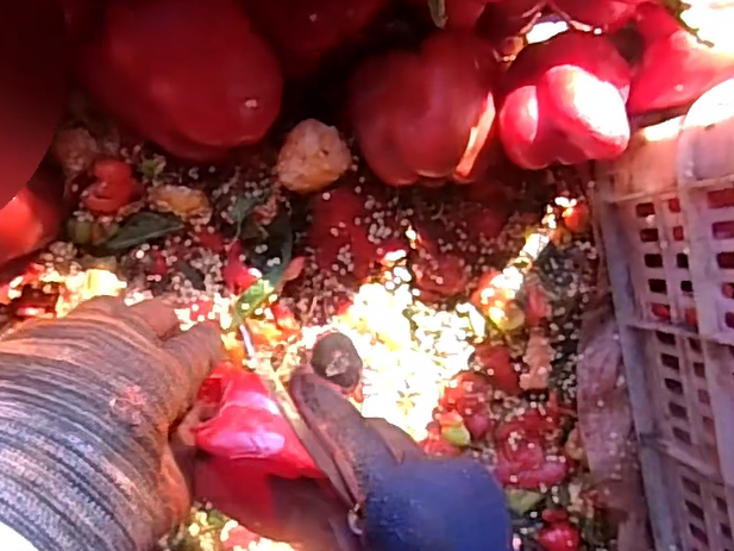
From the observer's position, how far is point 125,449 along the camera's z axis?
23.9cm

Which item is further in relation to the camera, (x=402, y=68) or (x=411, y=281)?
(x=411, y=281)

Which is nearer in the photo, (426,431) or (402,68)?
(402,68)

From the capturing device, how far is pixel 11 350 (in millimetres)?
251

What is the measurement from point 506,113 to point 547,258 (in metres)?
0.118

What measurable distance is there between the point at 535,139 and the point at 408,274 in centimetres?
12.1

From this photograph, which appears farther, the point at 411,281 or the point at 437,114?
the point at 411,281

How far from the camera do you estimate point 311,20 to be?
0.394 meters

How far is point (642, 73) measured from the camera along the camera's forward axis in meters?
0.422

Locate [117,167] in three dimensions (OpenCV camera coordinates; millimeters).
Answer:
(-146, -63, 411)

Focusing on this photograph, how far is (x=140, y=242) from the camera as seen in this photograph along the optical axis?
433 mm

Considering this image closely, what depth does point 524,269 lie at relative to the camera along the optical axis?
47.0 cm

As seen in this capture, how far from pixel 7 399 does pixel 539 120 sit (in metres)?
0.285

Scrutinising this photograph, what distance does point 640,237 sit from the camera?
451 millimetres

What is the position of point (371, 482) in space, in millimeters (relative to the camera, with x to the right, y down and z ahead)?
(2, 72, 243)

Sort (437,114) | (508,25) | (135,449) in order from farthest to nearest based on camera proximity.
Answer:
(508,25) > (437,114) > (135,449)

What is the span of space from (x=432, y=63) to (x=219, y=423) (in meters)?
0.235

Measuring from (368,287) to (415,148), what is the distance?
0.348ft

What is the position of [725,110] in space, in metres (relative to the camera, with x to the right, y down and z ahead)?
(0.185, -0.085, 0.357)

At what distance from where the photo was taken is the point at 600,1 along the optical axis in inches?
14.32

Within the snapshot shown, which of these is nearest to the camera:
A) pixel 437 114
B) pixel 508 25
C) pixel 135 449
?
pixel 135 449

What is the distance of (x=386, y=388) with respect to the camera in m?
0.461

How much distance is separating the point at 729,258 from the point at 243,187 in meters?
0.275
